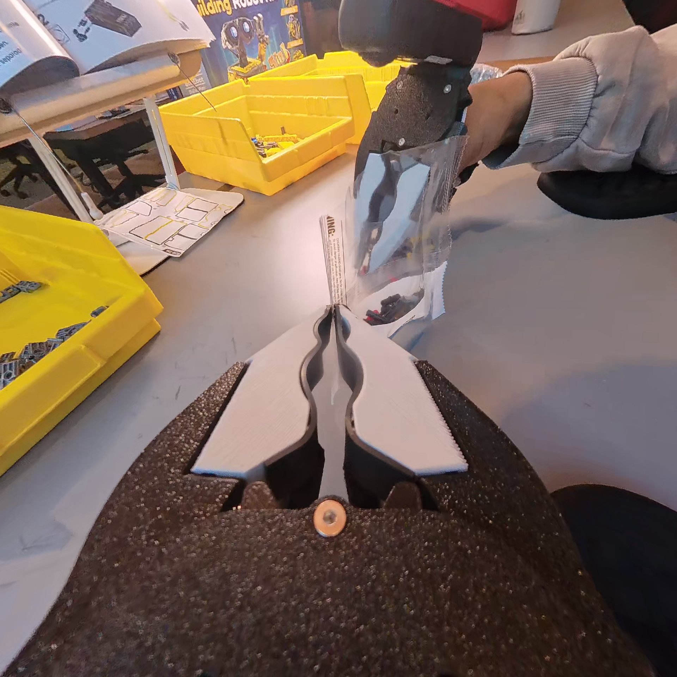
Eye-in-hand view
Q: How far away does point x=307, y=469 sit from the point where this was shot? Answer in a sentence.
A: From the lens, point x=307, y=469 is about 7.3 cm away.
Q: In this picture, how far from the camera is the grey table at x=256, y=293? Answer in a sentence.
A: Relative to the camera, the grey table at x=256, y=293 sits at a depth of 29.7 cm.
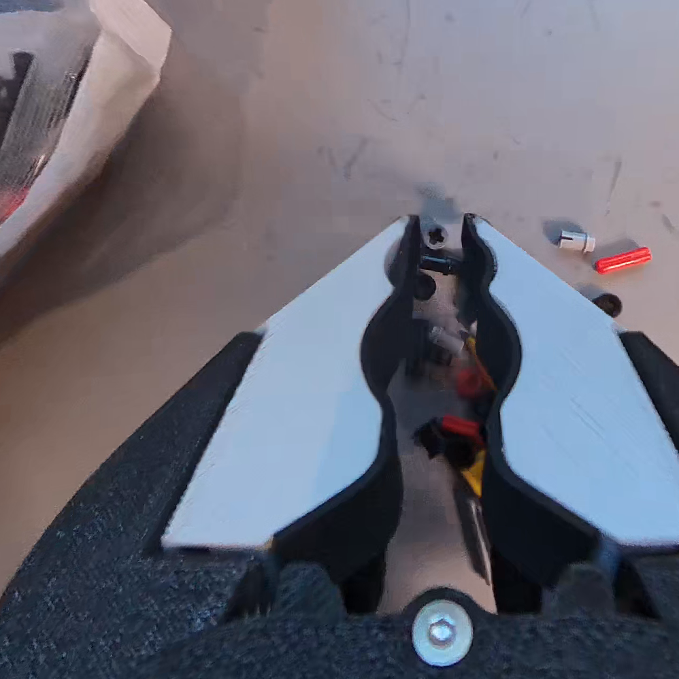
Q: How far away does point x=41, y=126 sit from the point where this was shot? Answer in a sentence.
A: From the lens, point x=41, y=126 is about 12.5 cm away.
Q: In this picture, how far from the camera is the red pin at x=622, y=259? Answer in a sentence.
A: Relative to the camera, the red pin at x=622, y=259 sits at a depth of 14.3 cm.
